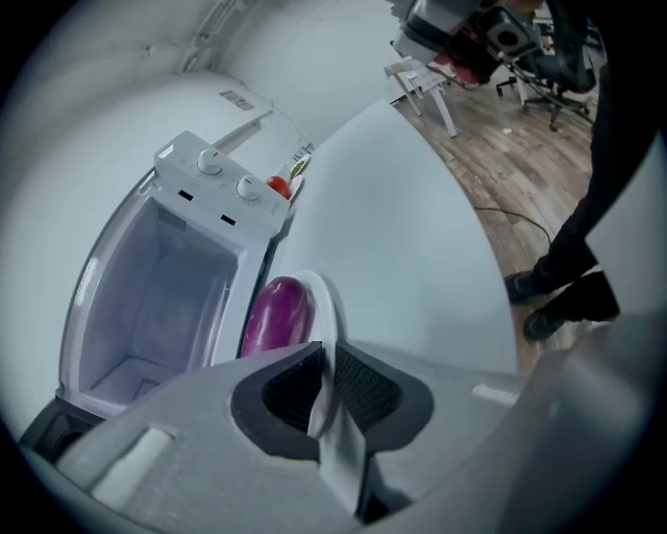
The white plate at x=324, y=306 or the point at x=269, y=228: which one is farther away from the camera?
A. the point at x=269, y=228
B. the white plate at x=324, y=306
A

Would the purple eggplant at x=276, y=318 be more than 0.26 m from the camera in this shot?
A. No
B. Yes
A

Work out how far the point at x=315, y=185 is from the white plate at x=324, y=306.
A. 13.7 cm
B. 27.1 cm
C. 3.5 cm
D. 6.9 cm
B

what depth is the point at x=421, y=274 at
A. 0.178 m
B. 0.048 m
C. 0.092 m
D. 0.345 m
C

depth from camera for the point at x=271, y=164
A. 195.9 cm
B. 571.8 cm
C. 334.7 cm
A

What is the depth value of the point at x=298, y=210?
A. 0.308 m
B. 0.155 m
A

